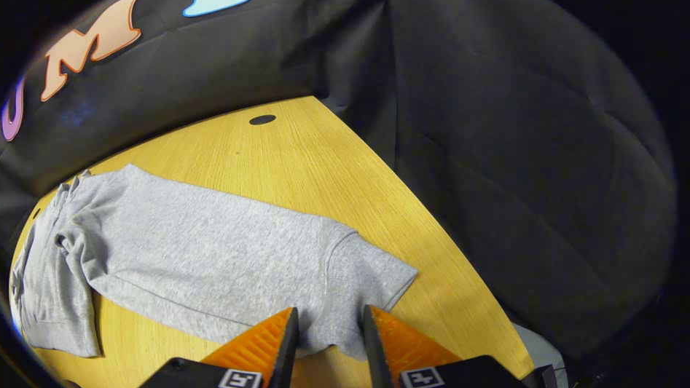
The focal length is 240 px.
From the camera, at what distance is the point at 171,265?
6.47 inches

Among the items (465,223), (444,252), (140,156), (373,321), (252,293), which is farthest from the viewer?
(465,223)

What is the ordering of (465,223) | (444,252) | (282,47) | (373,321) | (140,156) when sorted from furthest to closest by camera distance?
(465,223), (282,47), (140,156), (444,252), (373,321)

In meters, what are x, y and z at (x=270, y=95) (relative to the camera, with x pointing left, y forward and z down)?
(0.191, 0.553, -0.301)

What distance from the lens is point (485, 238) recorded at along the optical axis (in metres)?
0.568

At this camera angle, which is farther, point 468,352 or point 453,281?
point 453,281

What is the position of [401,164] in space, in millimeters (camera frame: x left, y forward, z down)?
(-195, 793, -116)

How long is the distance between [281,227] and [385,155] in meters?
0.673

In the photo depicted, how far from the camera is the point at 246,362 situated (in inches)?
2.67

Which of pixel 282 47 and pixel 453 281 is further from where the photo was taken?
pixel 282 47

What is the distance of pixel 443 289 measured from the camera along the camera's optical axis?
6.35 inches

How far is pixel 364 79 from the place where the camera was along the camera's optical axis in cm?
62.7

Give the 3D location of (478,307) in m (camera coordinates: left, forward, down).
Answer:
(-0.109, 0.144, 0.099)

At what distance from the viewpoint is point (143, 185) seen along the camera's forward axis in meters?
0.253

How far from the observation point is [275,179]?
288mm

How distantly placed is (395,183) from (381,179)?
0.019 m

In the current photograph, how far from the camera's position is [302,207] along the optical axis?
24.6cm

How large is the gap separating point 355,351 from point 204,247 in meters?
0.168

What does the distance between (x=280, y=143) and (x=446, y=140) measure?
17.71 inches

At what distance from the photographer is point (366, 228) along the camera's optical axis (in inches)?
8.74

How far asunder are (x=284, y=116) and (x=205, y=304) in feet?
1.456

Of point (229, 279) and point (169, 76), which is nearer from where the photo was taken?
point (229, 279)

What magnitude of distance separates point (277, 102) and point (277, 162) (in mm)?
343
